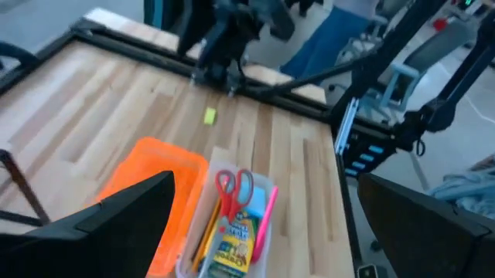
If the end effector should aim straight at the pencil, what in-plane move is needed? Reply in plain English.
In the plane normal to the approach direction, the tool must move to align with the pencil by 0.08 metres left and 0.22 metres down.
The scissors sit on which side of the fingers, left or right? Reply in plain English.
To grasp the scissors, the jaws have to slide left.
Please tell me the depth of the scissors as seen from the camera. Reply in plain English.
The camera is separated from the scissors by 0.45 metres.
How far is the pencil in front of your fingers, counting only the gripper's forward direction? Reply in plain English.
The forward distance from the fingertips along the gripper's pointing direction to the pencil is 0.25 metres.
